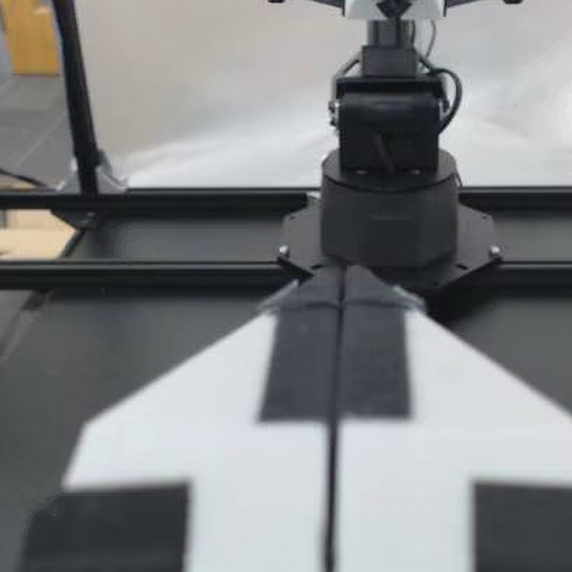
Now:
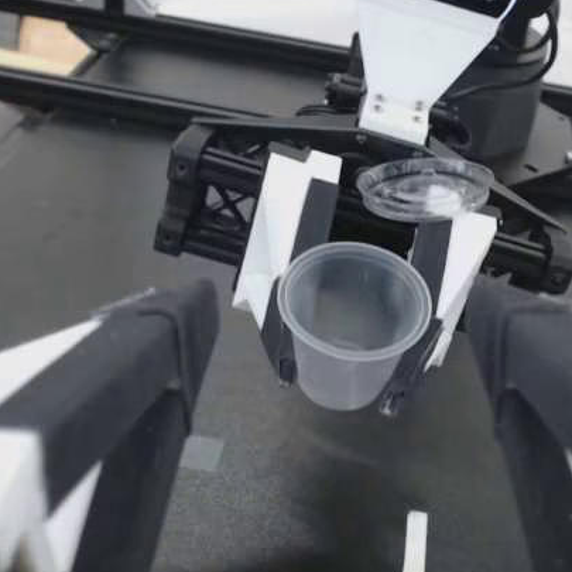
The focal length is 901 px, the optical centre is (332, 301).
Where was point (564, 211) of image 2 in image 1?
[501, 297]
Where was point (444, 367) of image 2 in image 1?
hidden
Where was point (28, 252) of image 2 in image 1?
[51, 415]
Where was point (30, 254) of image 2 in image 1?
[53, 417]
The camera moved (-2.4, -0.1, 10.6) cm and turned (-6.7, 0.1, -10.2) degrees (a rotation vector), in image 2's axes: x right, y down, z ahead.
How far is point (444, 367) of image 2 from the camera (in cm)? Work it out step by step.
In image 1: hidden, so can't triangulate
Depth by eye ≈ 50.1 cm
